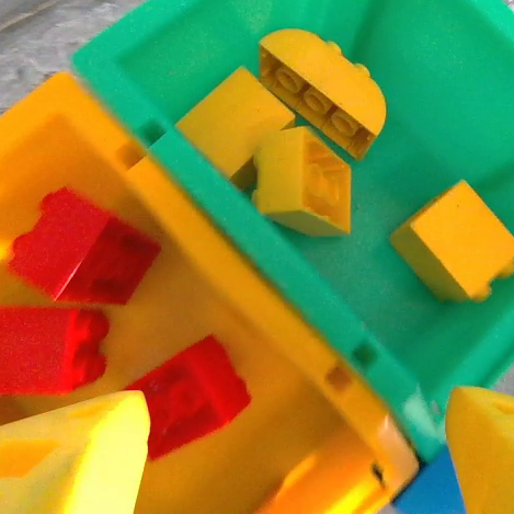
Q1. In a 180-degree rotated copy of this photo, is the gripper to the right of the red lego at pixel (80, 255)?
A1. No

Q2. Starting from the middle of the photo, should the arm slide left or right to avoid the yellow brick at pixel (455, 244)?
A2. Left

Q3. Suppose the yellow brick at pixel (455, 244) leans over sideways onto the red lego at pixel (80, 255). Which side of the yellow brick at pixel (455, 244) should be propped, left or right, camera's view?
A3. Left

